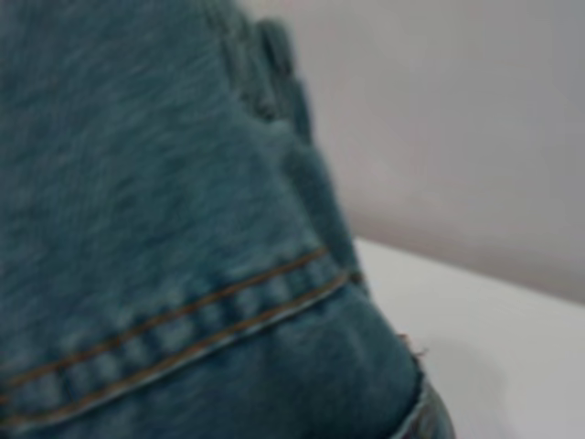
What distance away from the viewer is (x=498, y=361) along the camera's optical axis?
319 millimetres

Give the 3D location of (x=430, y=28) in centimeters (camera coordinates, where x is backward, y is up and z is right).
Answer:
(-35.0, 12.1, 8.2)

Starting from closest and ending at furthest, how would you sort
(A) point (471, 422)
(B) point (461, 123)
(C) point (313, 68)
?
(A) point (471, 422)
(B) point (461, 123)
(C) point (313, 68)

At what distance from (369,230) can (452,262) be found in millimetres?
77

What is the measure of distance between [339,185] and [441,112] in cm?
12.6

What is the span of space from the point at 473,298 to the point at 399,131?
0.423 feet

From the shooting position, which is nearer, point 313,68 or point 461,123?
point 461,123

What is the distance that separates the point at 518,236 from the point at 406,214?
89 mm

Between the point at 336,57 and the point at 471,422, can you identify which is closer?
the point at 471,422

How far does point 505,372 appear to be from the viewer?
12.26 inches

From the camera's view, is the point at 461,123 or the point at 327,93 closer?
the point at 461,123

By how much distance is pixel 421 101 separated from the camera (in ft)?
1.242

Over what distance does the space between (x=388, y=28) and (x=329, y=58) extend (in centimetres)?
6.0

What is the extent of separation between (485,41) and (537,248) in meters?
0.139

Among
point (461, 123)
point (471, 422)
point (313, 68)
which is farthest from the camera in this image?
point (313, 68)

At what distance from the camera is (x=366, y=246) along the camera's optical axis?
1.484 feet

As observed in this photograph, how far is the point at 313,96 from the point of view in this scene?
0.445 meters

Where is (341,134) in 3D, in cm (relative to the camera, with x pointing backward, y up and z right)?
(-44.5, 6.9, 3.4)

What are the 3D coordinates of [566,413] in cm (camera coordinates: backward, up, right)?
(-28.1, -9.7, 13.4)

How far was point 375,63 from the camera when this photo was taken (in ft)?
1.281

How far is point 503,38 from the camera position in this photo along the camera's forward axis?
322mm

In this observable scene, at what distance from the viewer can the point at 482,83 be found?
344mm

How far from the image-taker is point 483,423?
0.284 metres
